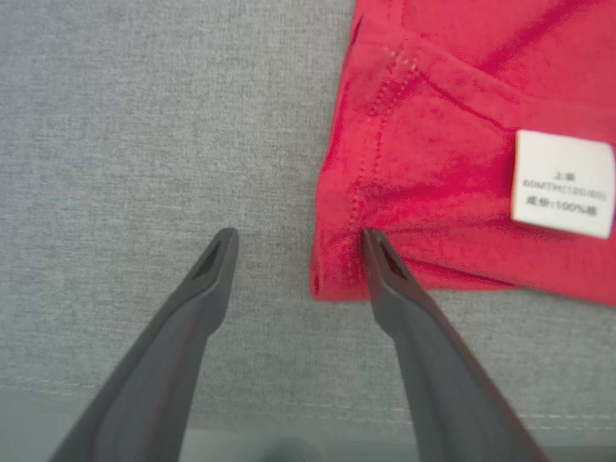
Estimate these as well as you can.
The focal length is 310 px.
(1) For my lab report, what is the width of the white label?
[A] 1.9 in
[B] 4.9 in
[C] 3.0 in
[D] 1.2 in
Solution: [D] 1.2 in
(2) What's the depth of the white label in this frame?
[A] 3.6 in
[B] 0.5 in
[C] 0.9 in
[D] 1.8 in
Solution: [A] 3.6 in
